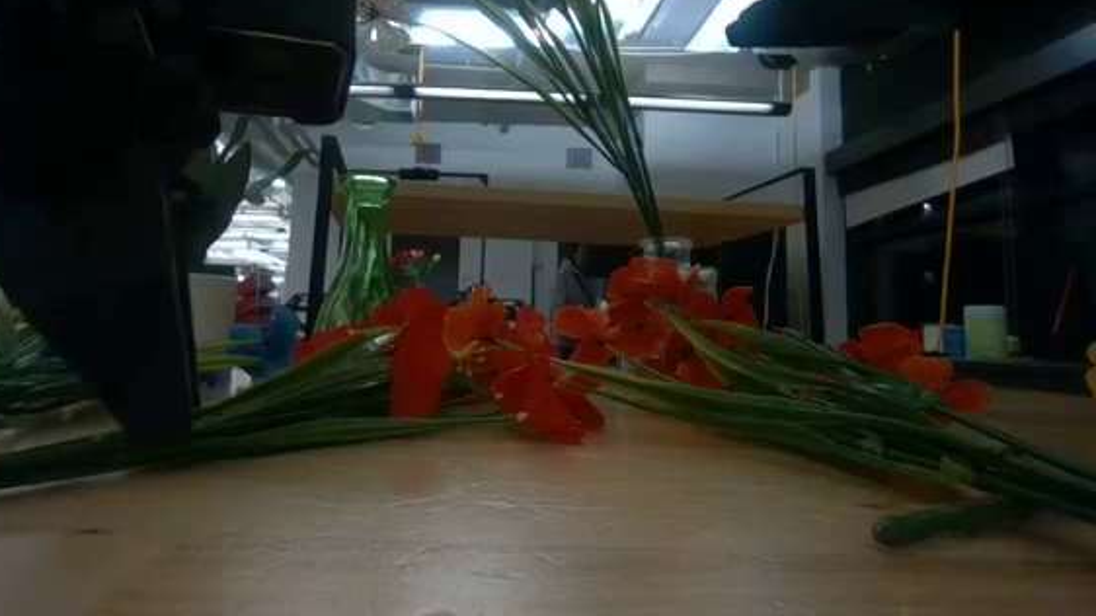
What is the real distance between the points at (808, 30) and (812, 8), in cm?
0.8
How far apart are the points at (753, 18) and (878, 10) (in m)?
0.046
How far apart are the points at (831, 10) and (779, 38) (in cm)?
4.4
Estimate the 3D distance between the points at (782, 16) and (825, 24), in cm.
1.7
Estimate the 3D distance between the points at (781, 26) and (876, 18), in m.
0.034
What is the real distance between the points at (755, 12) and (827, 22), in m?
0.028
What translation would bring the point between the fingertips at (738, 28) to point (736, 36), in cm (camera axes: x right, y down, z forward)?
0.5, -0.1, 1.4
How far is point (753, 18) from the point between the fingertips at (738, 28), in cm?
2.0
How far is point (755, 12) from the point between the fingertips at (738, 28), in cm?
2.0
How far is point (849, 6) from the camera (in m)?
0.257
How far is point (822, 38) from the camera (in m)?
0.302
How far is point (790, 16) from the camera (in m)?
0.267
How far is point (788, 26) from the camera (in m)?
0.269
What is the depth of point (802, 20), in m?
0.266
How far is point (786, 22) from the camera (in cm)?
26.9
